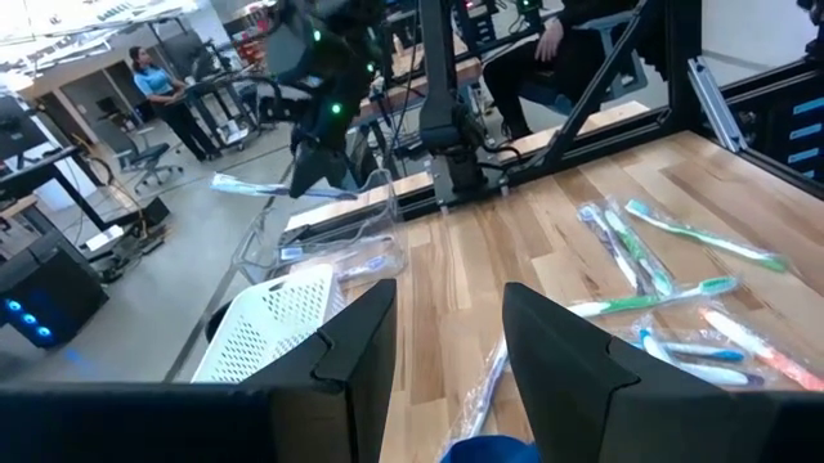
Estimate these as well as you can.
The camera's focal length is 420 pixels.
Input: What is the current distance between the fingertips and the toothbrush located at (662, 282)? Report lengths in millimeters. Number only.
Output: 408
